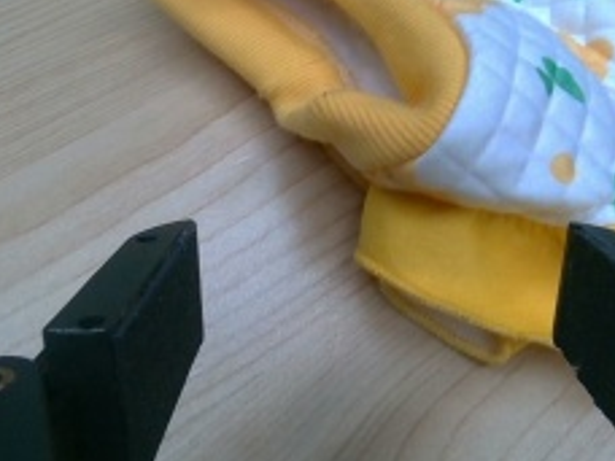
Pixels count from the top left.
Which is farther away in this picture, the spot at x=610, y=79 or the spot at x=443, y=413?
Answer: The spot at x=610, y=79.
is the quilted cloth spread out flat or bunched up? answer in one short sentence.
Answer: it's bunched up, with its yellow edging twisted and folded over.
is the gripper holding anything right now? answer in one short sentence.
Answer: no, the gripper doesn't seem to be holding anything.
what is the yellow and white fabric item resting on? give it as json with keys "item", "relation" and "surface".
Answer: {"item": "yellow and white fabric item", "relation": "on", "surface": "light wood-grain surface"}
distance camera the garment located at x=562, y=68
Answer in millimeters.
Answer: 135 millimetres.
